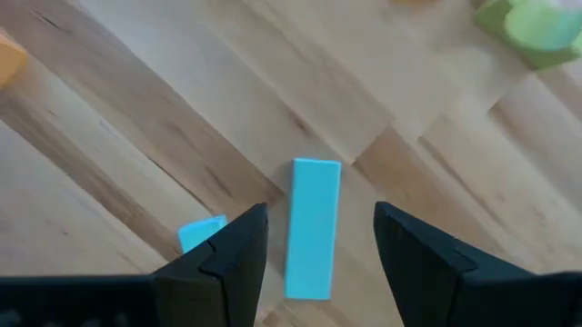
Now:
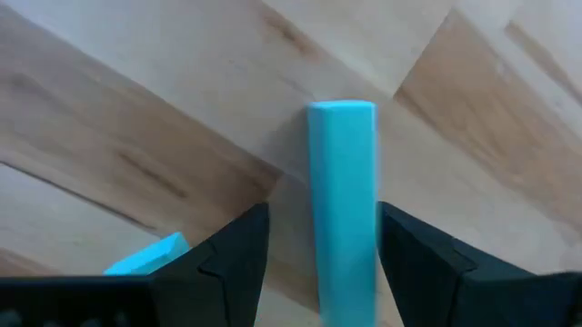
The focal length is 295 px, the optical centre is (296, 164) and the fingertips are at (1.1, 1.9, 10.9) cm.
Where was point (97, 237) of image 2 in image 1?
[183, 209]
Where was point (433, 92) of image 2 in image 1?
[374, 166]
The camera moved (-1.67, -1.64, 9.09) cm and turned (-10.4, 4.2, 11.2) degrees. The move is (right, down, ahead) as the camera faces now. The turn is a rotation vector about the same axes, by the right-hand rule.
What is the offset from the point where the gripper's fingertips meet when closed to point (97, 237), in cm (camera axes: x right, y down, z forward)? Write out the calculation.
Match in image 1: (183, 209)
Lens distortion: small
Corrected for the turn = (183, 209) rotated by (10.4, -4.2, -11.2) degrees = (166, 179)
Disparity in x = 166 − 97 = 69 px
Pixels from centre = 166 − 296 = -130 px
Depth = (focal length × move right − pixels from centre × move ahead) / disparity = (295 × (-1.67) − (-130) × 9.09) / 69 = (-492.65 − (-1181.7)) / 69 = 689.05 / 69 = 10.0 cm
Right of the camera = (x − centre x) × depth / focal length = (97 − 296) × 10.0 / 295 = -6.7 cm
Down from the camera = (y − centre y) × depth / focal length = (237 − 164) × 10.0 / 295 = 2.5 cm
From the fingertips = (right, down, depth) − fingertips = (-6.7, 2.5, 10.0) − (1.1, 1.9, 10.9) = (-7.8, 0.6, -0.9) cm
If I closed now, would that point be between the fingertips? no
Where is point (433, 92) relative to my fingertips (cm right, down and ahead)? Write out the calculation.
Match in image 1: (374, 166)
Lens distortion: small
Corrected for the turn = (374, 166) rotated by (10.4, -4.2, -11.2) degrees = (346, 99)
Disparity in x = 346 − 433 = -87 px
Pixels from centre = 346 − 296 = 50 px
Depth = (focal length × move right − pixels from centre × move ahead) / disparity = (295 × (-1.67) − 50 × 9.09) / (-87) = (-492.65 − 454.5) / (-87) = -947.15 / (-87) = 10.9 cm
Right of the camera = (x − centre x) × depth / focal length = (433 − 296) × 10.9 / 295 = 5.1 cm
Down from the camera = (y − centre y) × depth / focal length = (92 − 164) × 10.9 / 295 = -2.7 cm
From the fingertips = (right, down, depth) − fingertips = (5.1, -2.7, 10.9) − (1.1, 1.9, 10.9) = (4.0, -4.6, 0.0) cm
If I closed now, would that point be between the fingertips? no
